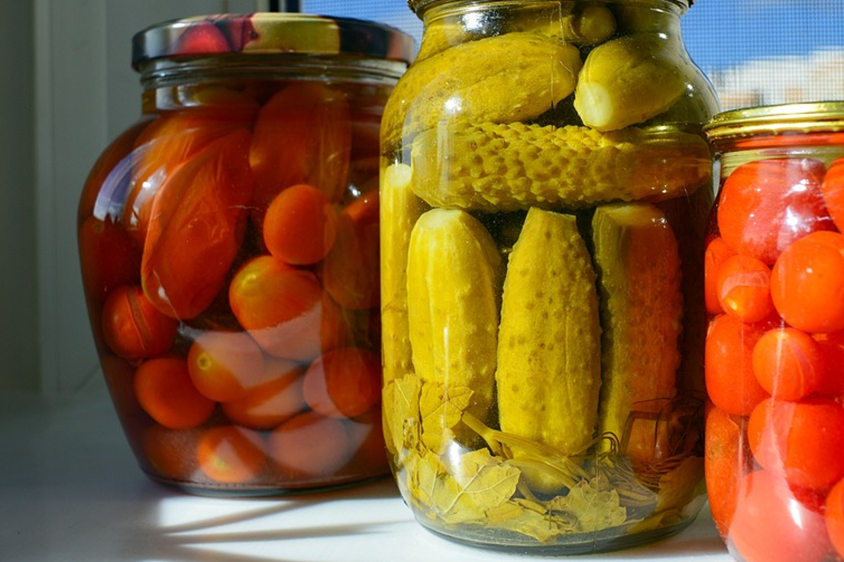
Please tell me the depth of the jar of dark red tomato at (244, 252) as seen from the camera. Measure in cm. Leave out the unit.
50.7

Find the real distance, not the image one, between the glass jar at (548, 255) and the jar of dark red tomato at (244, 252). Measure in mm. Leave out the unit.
112

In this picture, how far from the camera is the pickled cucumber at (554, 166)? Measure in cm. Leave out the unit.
44.6

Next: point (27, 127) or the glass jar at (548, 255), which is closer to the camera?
glass jar at (548, 255)

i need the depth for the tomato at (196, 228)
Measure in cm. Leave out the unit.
50.5

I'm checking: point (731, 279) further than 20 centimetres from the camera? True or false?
True.

